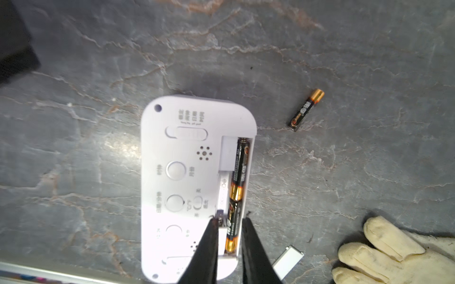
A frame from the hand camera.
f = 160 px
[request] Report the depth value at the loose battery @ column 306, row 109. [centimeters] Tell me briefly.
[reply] It's about 15.3 cm away.
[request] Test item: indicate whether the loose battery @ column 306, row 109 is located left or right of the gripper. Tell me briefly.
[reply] Right!
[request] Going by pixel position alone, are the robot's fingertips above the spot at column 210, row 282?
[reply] Yes.
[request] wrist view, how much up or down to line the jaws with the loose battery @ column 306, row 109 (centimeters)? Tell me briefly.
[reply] Should be 4.2 cm up.
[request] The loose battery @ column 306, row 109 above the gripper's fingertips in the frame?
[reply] Yes.
